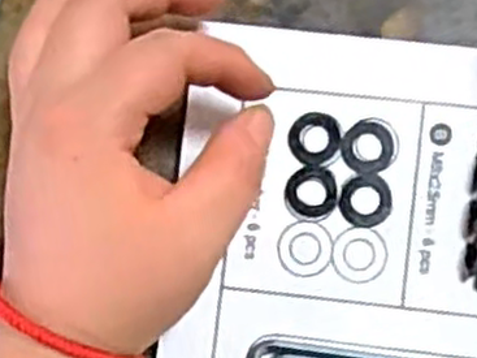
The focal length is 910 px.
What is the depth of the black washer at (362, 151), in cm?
34.0
